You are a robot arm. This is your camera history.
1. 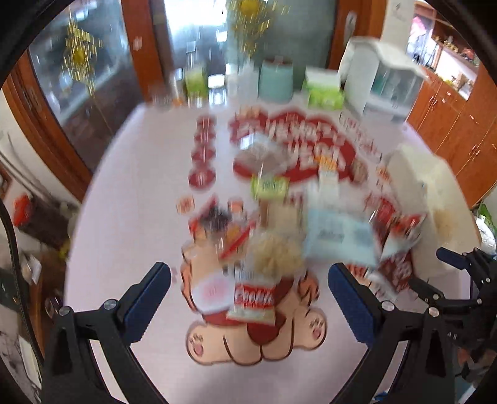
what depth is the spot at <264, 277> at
Estimated at 25.6 centimeters.
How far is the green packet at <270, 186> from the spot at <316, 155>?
I'd say 16.0 centimeters.
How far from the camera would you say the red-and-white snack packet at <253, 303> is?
Depth: 23.8 centimeters.
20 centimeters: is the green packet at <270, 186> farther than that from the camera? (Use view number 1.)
Yes.
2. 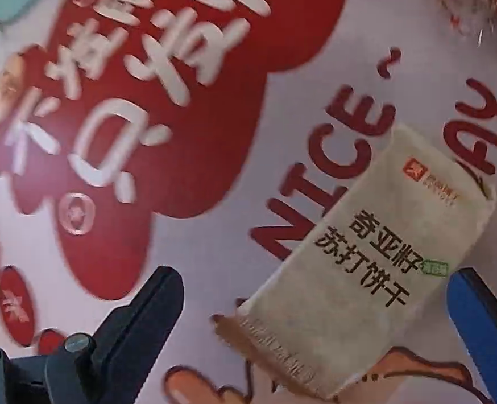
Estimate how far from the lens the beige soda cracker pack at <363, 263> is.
It's 13.3 centimeters away.
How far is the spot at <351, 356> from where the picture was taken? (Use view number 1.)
Approximately 19.9 centimeters.
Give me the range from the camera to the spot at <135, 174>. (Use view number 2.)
Depth: 19.3 centimeters.
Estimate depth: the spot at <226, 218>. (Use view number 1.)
Approximately 30.6 centimeters.
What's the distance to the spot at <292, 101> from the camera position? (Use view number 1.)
54.1 centimeters from the camera.
